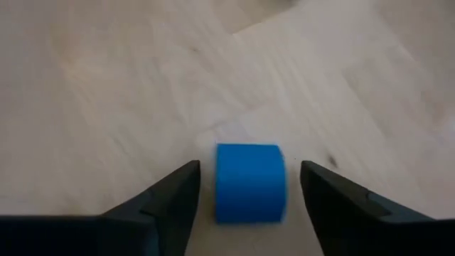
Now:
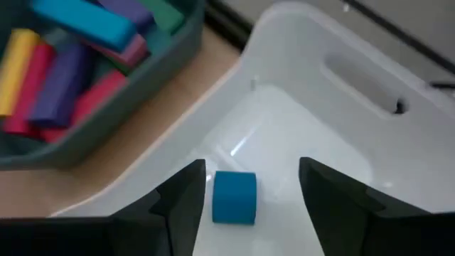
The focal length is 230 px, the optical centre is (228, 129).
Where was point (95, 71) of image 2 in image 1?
out of view
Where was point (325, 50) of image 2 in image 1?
out of view
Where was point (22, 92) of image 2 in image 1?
out of view
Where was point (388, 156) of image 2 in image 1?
out of view
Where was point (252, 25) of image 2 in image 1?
out of view
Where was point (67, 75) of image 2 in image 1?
out of view
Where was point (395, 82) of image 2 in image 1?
out of view
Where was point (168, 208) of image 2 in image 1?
on the gripper
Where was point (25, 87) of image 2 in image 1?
out of view
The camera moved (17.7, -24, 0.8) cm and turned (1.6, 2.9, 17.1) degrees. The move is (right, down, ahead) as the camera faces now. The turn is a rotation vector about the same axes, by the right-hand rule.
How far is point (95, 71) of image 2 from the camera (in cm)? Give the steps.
In image 1: out of view, so can't triangulate
Depth by eye ≈ 20.0 cm
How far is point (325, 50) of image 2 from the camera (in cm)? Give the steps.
In image 1: out of view, so can't triangulate
Depth by eye ≈ 13.9 cm
